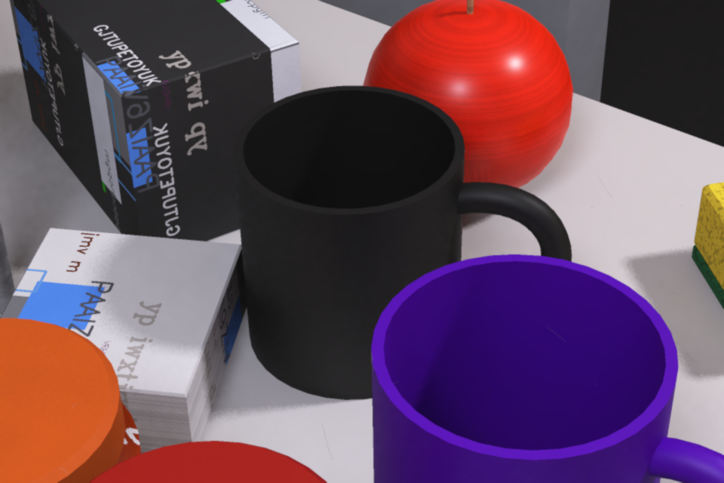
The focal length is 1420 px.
[request] Guess how far the spot at pixel (673, 345) is from the lens. Use mm. A rough figure will do. Just the number.
[reply] 349
[request] closer one? the spot at pixel (13, 445) / the mug @ (353, 253)
[reply] spot at pixel (13, 445)
[request] Estimate the camera's range to the box @ (144, 318). Use mm. A rough figure will do. Just the number.
[reply] 461
[request] Could you tell me how far apart the box @ (144, 318) and the mug @ (353, 253) really are in mm? A rough figure will do. Just the number.
[reply] 77
